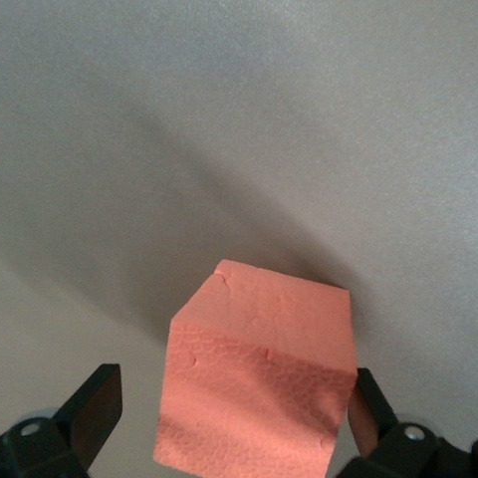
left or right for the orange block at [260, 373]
right

